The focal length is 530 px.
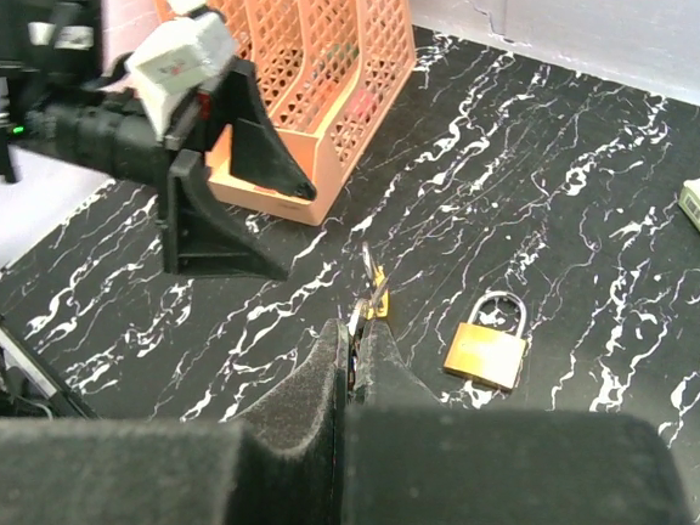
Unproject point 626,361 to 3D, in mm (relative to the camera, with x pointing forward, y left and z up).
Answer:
(471, -258, -92)

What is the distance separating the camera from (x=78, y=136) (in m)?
0.359

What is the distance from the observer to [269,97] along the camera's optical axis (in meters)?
0.774

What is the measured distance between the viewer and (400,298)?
0.566m

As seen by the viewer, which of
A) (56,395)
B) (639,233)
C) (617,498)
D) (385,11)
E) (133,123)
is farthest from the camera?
(385,11)

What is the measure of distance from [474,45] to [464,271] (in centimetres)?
39.9

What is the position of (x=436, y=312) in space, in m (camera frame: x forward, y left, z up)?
(0.546, -0.091, -0.053)

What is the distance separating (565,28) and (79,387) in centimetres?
74.6

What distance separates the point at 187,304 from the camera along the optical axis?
0.629m

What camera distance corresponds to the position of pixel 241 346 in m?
0.579

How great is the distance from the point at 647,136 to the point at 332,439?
0.667 metres

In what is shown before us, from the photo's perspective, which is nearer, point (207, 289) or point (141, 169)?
point (141, 169)

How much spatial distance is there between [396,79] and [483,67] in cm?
12.6

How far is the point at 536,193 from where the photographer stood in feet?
1.970

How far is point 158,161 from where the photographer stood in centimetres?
34.8

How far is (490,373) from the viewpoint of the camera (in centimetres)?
48.1

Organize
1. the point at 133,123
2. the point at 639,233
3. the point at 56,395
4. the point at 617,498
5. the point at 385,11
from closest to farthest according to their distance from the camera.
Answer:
the point at 617,498 → the point at 133,123 → the point at 639,233 → the point at 56,395 → the point at 385,11

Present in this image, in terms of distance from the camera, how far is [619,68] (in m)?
0.668

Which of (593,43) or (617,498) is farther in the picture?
(593,43)

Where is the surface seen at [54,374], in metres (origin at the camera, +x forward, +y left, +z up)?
(0.615, 0.334, -0.128)

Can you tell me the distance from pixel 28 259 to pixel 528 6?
2.492 feet

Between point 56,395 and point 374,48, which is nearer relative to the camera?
point 56,395

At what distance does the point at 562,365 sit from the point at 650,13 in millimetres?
439
